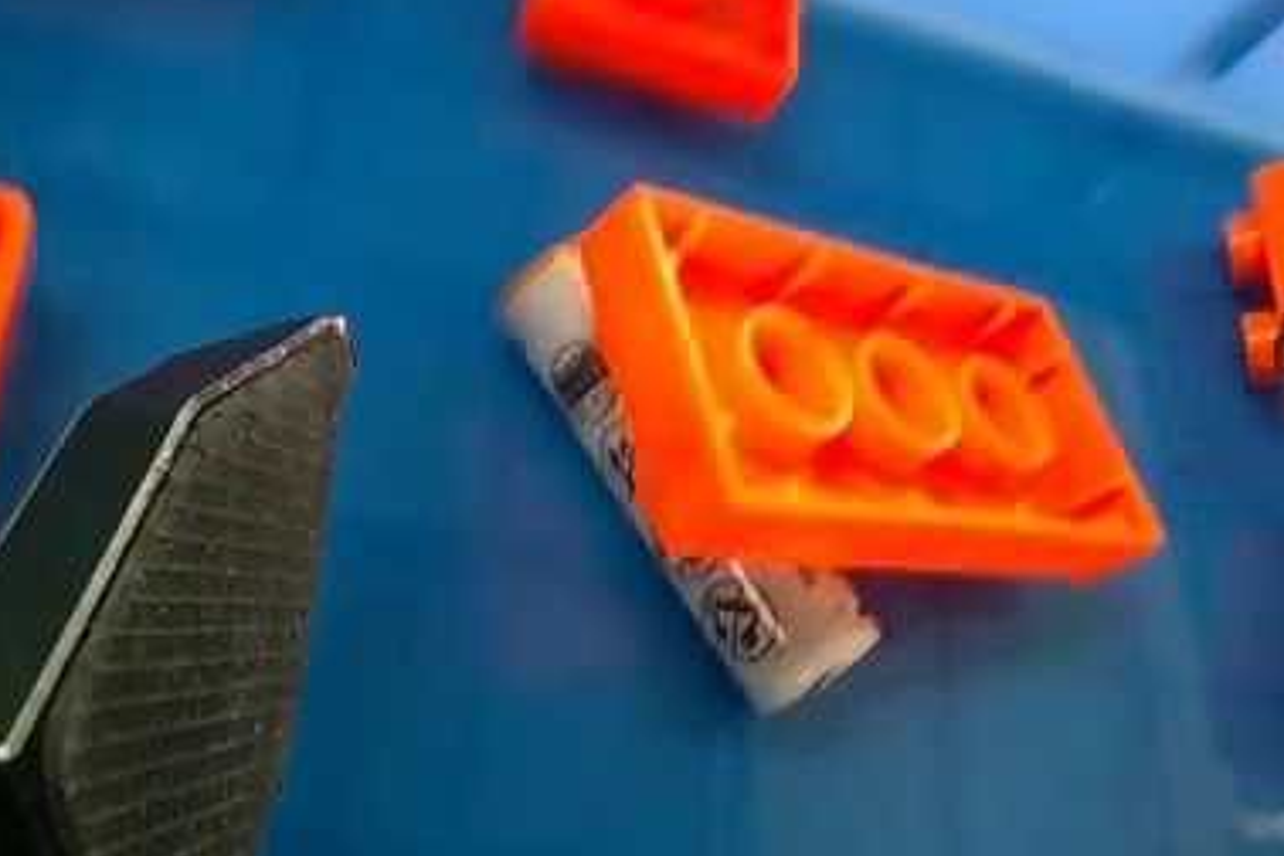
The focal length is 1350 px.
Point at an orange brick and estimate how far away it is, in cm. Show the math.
Pixel: (844, 405)
Opposite edges: (853, 566), (884, 255)
Span in pixels = sqrt((884 - 853)**2 + (566 - 255)**2) = 313 px
Physical span ~ 3.6 cm
Distance from the camera = focal length * physical span / span in pixels = 1350 * 3.6 / 313 = 15.5 cm
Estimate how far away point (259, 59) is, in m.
0.165
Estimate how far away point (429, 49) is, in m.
0.176
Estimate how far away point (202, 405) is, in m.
0.077
